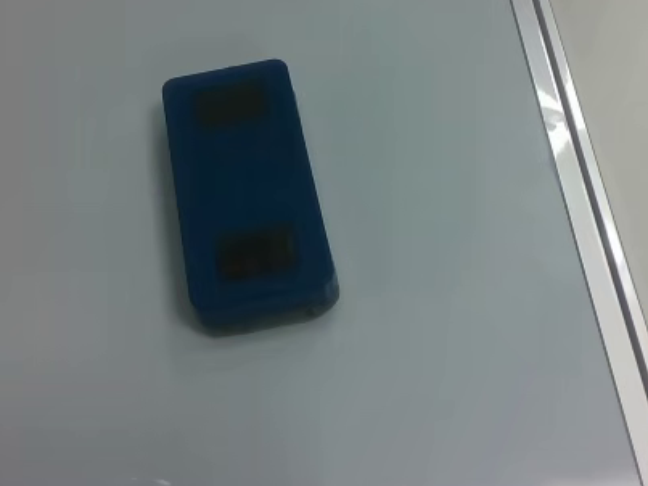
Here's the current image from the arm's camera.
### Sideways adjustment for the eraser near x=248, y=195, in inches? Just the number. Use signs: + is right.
-1.4

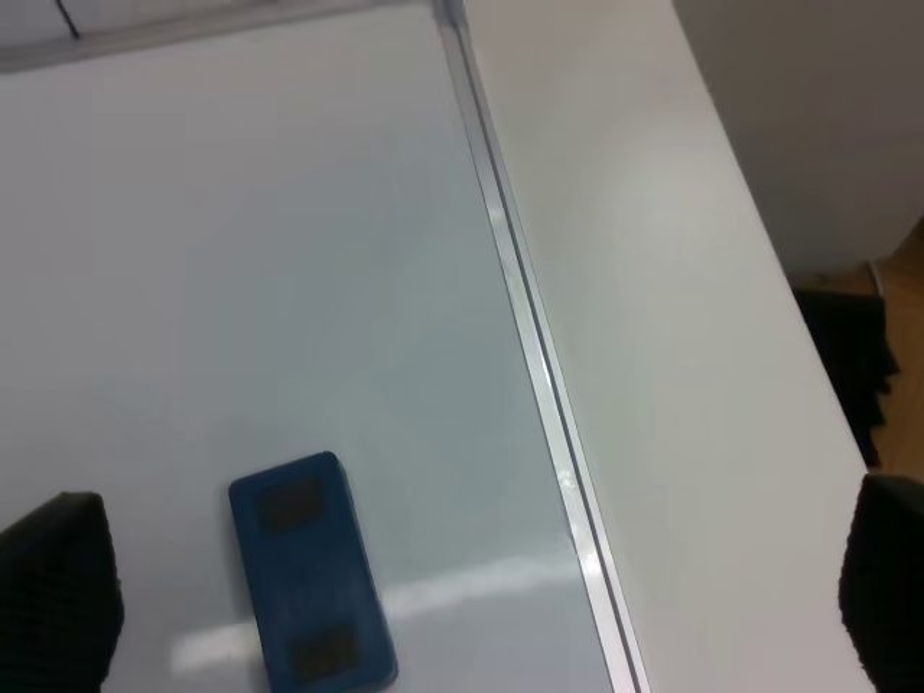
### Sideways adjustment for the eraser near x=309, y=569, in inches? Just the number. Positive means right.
-2.9

